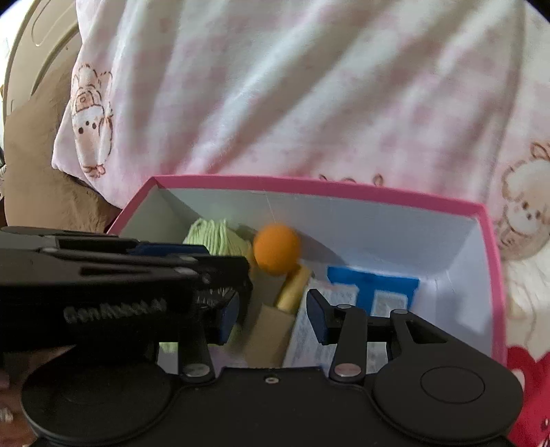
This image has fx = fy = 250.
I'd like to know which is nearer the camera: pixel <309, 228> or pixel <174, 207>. Pixel <309, 228> is nearer.
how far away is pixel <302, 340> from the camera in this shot I'd say 0.173 meters.
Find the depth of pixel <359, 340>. Somewhere near 0.072 meters.
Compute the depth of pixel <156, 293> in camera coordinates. Approximately 0.071 meters.
